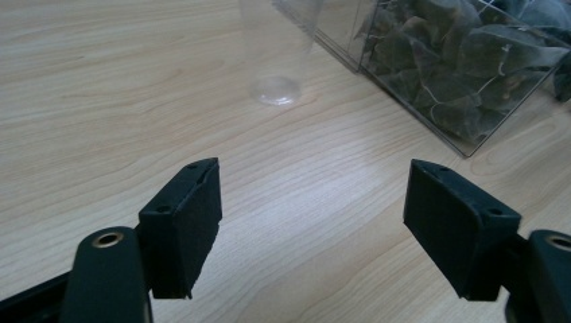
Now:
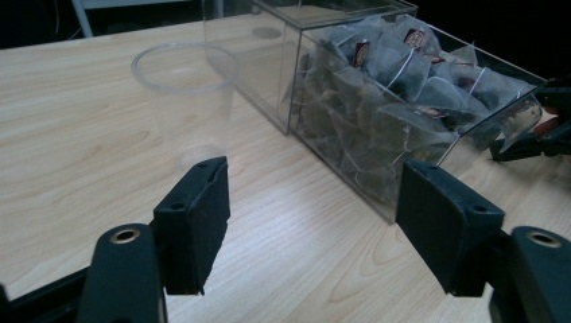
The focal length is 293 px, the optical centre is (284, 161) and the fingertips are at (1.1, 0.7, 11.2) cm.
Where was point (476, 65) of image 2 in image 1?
out of view
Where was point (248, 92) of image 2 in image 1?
[317, 33]
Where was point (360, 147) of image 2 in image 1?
[441, 78]
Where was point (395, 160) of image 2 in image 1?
[482, 88]
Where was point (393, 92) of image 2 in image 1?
[497, 7]
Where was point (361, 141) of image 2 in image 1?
[443, 72]
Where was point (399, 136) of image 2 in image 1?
[494, 57]
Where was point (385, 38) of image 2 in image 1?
out of view
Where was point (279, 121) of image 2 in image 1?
[349, 59]
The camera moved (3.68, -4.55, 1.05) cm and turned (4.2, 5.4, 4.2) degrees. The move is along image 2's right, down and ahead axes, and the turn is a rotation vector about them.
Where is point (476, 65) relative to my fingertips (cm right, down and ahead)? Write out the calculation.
In image 1: out of view, so can't triangulate
Depth by eye: about 26.2 cm
Right of the camera: about 17.4 cm
Down from the camera: about -8.7 cm
Offset = (right, down, depth) - fingertips = (17.4, -8.7, 26.2) - (1.1, 0.7, 11.2) = (16.3, -9.4, 15.0) cm
Between the fingers? no
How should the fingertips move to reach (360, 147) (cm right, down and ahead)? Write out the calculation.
In image 1: (441, 78)
Lens distortion: small
Without the rotation = (441, 78) rotated by (-4.2, -5.4, -4.2) degrees = (399, 94)
Disparity in y = 94 - 147 = -53 px
Pixels from centre = 94 - 161 = -67 px
Depth = (focal length * move down - pixels from centre * move ahead) / disparity = (293 * (-4.55) - (-67) * 1.05) / (-53) = (-1333.15 - (-70.35)) / (-53) = -1262.8 / (-53) = 23.8 cm
Right of the camera = (x - centre x) * depth / focal length = (360 - 284) * 23.8 / 293 = 6.2 cm
Down from the camera = (y - centre y) * depth / focal length = (147 - 161) * 23.8 / 293 = -1.1 cm
Offset = (right, down, depth) - fingertips = (6.2, -1.1, 23.8) - (1.1, 0.7, 11.2) = (5.1, -1.8, 12.6) cm
Between the fingers? no
